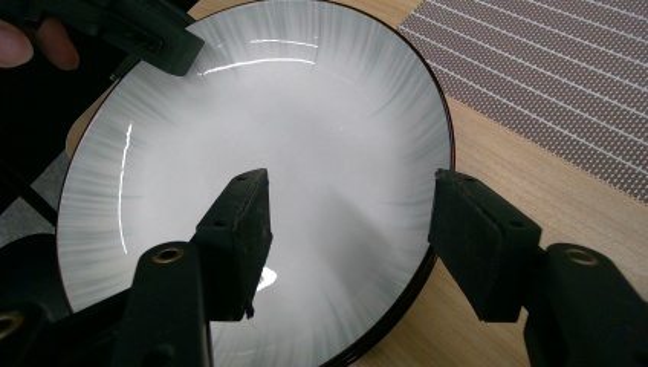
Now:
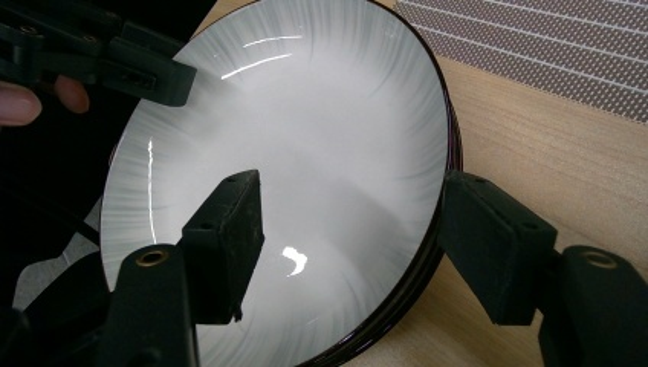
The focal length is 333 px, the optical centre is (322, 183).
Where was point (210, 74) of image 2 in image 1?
[202, 63]
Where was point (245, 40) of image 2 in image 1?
[247, 36]
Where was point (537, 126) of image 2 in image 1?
[515, 169]
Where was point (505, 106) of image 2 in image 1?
[488, 146]
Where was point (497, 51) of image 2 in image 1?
[486, 93]
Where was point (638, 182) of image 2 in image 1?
[595, 234]
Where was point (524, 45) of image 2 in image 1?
[511, 92]
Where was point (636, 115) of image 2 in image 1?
[599, 173]
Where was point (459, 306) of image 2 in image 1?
[427, 332]
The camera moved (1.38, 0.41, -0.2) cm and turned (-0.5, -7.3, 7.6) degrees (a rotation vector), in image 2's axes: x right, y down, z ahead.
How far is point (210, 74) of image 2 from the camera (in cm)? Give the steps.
In image 1: (202, 63)
Lens distortion: small
With the camera's turn undone = (202, 63) rotated by (0.5, 7.3, -7.6) degrees = (233, 78)
Shift in x = 233 - 210 = 23 px
Pixels from centre = 233 - 322 = -89 px
Depth = (focal length * move right - pixels from centre * move ahead) / shift = (333 * 1.38 - (-89) * (-0.2)) / 23 = (459.54 - 17.8) / 23 = 441.74 / 23 = 19.2 cm
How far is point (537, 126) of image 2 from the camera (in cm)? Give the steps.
In image 1: (515, 169)
Lens distortion: small
With the camera's turn undone = (515, 169) rotated by (0.5, 7.3, -7.6) degrees = (572, 134)
Shift in x = 572 - 537 = 35 px
Pixels from centre = 572 - 322 = 250 px
Depth = (focal length * move right - pixels from centre * move ahead) / shift = (333 * 1.38 - 250 * (-0.2)) / 35 = (459.54 - (-50)) / 35 = 509.54 / 35 = 14.6 cm
